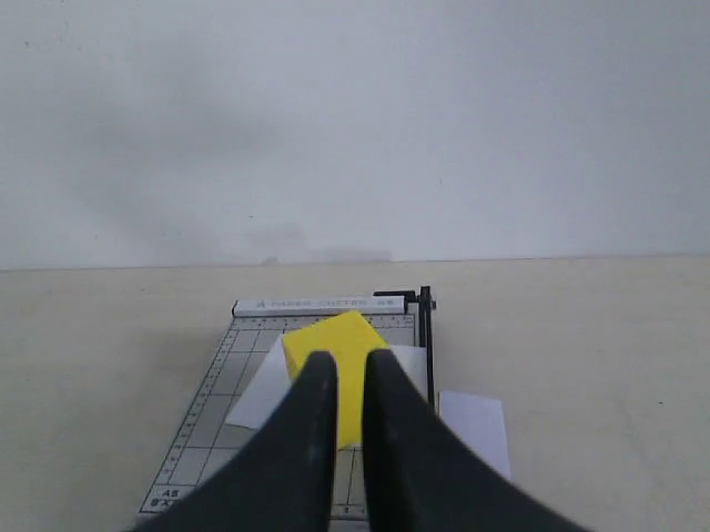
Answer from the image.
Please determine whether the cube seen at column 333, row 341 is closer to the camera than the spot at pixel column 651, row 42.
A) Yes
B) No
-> A
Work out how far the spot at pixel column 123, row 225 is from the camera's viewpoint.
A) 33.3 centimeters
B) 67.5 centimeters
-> B
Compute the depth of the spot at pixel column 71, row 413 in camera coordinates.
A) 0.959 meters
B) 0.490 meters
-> B
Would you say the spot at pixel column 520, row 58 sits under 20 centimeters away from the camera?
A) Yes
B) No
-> B
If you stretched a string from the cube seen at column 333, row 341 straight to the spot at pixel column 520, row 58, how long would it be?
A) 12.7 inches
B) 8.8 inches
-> A
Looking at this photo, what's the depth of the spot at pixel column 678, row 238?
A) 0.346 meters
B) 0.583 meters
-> B
